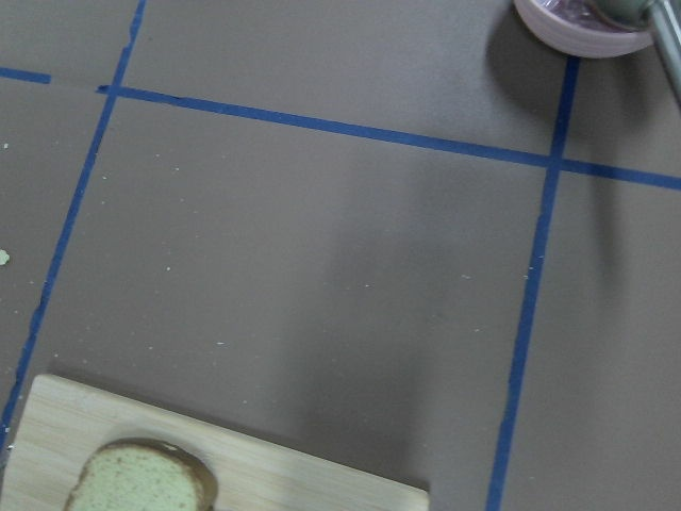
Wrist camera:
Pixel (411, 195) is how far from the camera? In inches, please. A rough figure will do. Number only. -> 16
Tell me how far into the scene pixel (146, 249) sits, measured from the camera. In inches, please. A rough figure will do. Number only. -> 17
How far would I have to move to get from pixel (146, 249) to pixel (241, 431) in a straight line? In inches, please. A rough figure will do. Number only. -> 7
